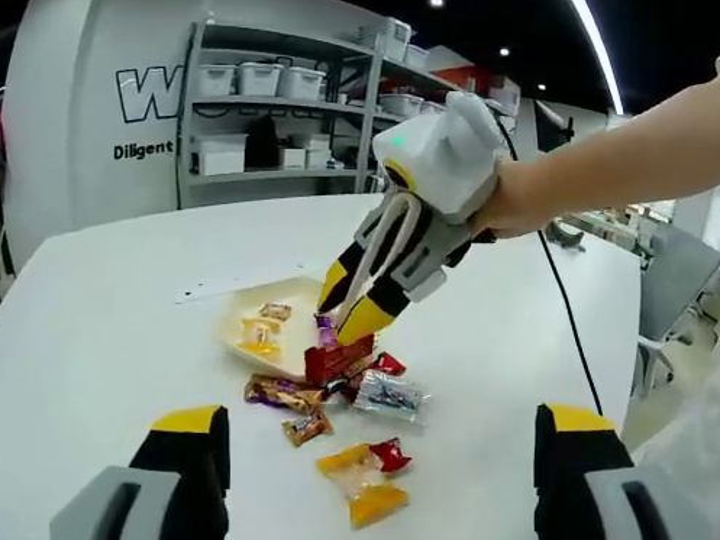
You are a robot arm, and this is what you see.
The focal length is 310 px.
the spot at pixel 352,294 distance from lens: 26.7 cm
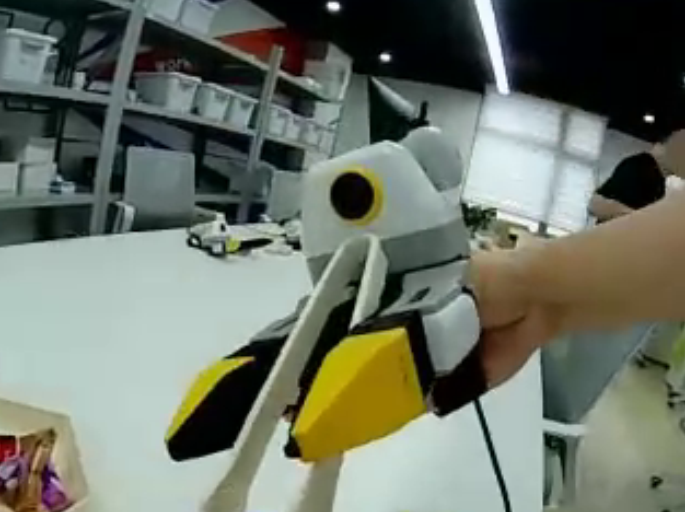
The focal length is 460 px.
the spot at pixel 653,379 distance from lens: 382.6 cm
